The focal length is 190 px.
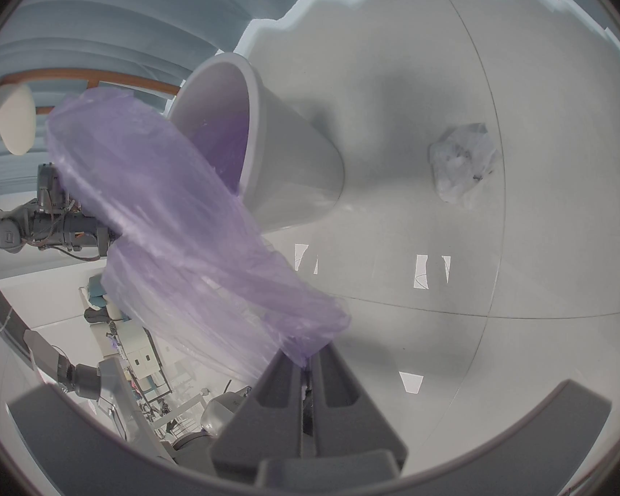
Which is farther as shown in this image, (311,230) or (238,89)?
(311,230)

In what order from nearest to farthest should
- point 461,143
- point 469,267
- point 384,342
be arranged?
point 461,143 < point 469,267 < point 384,342

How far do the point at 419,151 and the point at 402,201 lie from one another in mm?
87

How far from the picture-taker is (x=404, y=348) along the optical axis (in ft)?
1.05

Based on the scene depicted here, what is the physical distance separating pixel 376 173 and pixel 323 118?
16.0 cm

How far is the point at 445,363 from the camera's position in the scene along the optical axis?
10.98 inches

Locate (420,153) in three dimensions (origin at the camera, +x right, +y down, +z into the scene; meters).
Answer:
(0.180, -0.151, 0.255)

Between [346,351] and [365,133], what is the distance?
44.4 centimetres

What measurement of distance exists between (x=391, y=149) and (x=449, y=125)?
4.22 inches

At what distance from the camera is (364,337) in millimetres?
359

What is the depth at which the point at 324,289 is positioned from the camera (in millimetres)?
387

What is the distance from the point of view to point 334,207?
0.35m

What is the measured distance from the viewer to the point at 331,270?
373 millimetres

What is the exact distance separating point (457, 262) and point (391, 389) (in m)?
0.31

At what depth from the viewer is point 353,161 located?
1.031 ft

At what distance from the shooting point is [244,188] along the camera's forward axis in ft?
0.41

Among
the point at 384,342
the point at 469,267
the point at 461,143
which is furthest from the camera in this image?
the point at 384,342

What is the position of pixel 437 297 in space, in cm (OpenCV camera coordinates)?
(21.7, 8.6, 27.8)

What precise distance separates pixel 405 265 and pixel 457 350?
0.20 metres

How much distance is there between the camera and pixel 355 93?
0.929 ft

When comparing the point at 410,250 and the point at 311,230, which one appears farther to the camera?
the point at 311,230

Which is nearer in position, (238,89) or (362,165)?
(238,89)

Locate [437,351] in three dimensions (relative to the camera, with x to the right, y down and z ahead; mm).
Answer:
(239, 195, 285)
